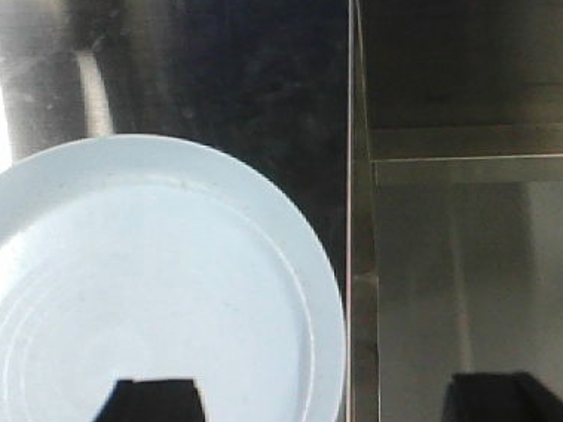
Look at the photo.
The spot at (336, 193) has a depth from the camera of thirty centimetres.
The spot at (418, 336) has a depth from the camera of one hundred seven centimetres.
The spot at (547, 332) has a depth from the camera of one hundred four centimetres.
